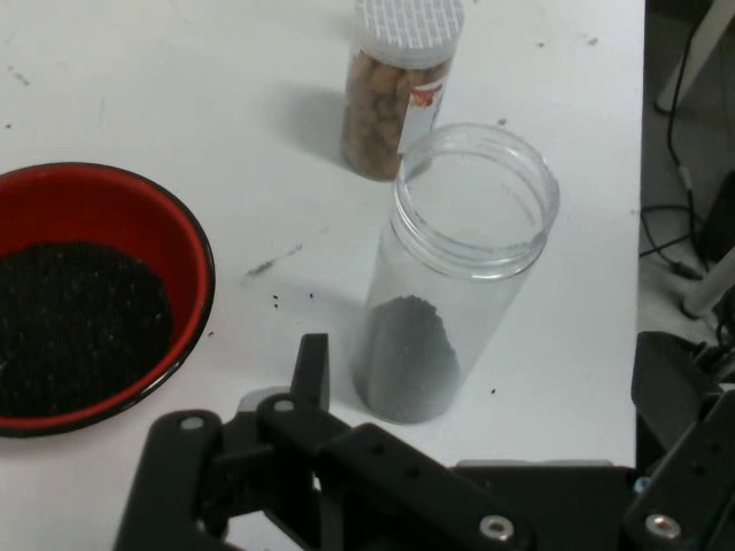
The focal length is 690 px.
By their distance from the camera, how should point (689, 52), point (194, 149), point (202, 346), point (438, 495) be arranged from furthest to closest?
point (689, 52), point (194, 149), point (202, 346), point (438, 495)

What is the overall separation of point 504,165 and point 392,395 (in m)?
0.15

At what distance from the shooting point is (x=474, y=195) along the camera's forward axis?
0.848 ft

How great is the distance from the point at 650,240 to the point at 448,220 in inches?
40.79

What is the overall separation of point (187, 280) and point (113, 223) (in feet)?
0.21

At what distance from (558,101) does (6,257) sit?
1.332 ft

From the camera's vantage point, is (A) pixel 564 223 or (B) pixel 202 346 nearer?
(B) pixel 202 346

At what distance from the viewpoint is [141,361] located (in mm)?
376

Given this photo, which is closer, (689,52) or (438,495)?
(438,495)

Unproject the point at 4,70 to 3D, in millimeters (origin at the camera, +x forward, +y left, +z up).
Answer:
(499, 260, 146)

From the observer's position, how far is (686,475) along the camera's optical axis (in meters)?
0.11

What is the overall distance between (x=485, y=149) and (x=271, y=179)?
0.23 m

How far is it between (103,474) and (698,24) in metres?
1.25

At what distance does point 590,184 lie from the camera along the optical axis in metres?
0.51

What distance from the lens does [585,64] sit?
22.69 inches

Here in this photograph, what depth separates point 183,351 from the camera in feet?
1.11

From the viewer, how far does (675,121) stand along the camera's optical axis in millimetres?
1340

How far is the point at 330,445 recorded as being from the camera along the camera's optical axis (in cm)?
11.8

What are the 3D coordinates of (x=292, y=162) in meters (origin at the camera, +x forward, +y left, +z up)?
(0.486, 0.053, 0.079)

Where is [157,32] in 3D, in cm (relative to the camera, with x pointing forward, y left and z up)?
(53.8, 16.2, 18.6)

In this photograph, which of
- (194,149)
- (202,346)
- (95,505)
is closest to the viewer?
(95,505)

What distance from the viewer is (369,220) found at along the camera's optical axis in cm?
46.8

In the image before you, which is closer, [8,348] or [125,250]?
[8,348]
